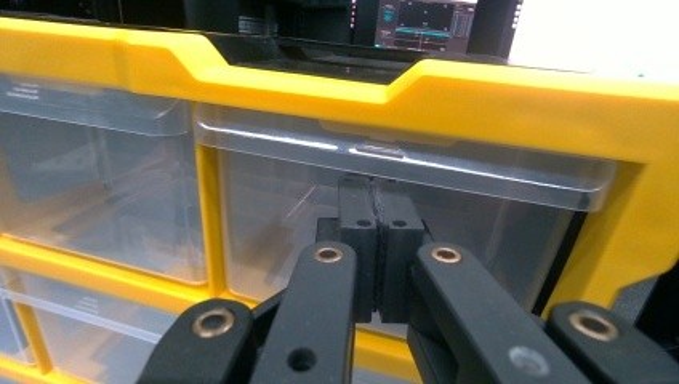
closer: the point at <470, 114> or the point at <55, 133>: The point at <470, 114>.
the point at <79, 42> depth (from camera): 10.4 cm.
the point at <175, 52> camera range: 9.5 cm.
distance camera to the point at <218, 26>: 123.1 cm.
